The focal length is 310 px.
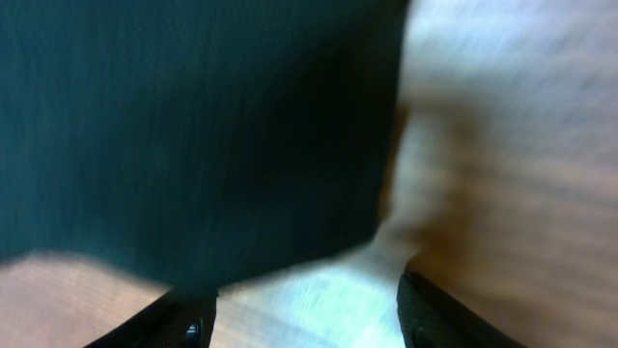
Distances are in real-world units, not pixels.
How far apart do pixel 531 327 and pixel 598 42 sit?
7.6cm

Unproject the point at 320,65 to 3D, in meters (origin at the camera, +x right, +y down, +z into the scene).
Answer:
(0.004, -0.031, 0.092)

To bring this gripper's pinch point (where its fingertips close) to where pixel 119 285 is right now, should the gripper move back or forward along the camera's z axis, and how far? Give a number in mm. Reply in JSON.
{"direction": "forward", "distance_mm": 49}

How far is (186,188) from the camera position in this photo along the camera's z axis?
0.100m

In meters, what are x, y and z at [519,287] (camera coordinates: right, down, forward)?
(0.060, 0.032, 0.087)

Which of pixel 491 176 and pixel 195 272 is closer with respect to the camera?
pixel 491 176

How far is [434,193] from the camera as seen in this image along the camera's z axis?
9.1 centimetres

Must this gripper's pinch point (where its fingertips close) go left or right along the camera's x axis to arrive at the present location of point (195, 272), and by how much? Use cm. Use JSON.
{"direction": "left", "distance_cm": 3.7}

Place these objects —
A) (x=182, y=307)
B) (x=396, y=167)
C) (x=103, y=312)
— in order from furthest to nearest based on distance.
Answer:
(x=103, y=312) → (x=396, y=167) → (x=182, y=307)

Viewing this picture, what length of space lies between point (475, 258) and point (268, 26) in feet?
0.298

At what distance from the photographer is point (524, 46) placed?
78mm

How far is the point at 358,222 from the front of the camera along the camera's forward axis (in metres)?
0.098

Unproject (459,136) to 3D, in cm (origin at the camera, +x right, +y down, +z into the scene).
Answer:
(4.2, -1.0, 8.6)

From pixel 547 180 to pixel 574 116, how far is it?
17mm

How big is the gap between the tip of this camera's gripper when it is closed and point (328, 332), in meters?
0.027

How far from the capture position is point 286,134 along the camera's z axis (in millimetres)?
96

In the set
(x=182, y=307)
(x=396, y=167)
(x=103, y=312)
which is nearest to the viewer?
(x=182, y=307)

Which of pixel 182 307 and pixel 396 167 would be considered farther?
pixel 396 167

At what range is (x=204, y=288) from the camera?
8.9 cm

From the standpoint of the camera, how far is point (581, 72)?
0.246ft

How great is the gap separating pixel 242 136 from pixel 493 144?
0.234 feet

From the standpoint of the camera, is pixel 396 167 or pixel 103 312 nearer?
pixel 396 167

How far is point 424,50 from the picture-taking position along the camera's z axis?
0.282 ft

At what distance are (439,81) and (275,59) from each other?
4.7cm

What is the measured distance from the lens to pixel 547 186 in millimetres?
81

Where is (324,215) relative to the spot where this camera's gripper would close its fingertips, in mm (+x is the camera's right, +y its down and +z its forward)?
(6, -22, 4)
